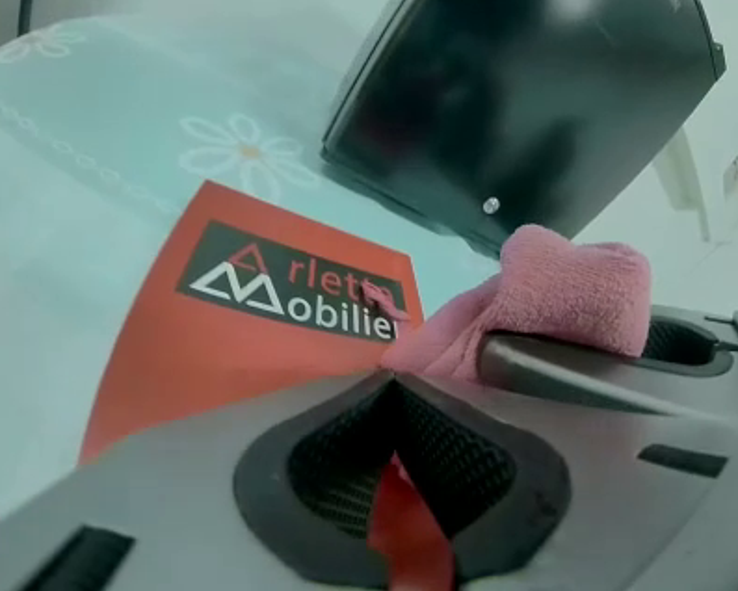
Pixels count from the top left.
The distance from the camera to the black monitor @ (536,32) comes out to 0.153 m.
Of the cloth @ (564,292) and point (556,125), the one sitting further away is point (556,125).
Ranking the book @ (250,329) and point (400,329) by depth, the farther comes out as point (400,329).
Comparing point (205,305) and point (257,108), the smaller distance from the camera belongs to point (205,305).
In the depth comparison of point (473,106) and point (536,168), the closer one is point (473,106).
The z-distance from the camera to point (277,290) is 0.152 m.
The 3D distance between point (473,106) and the black monitor @ (536,32) comes to 0.096 m.
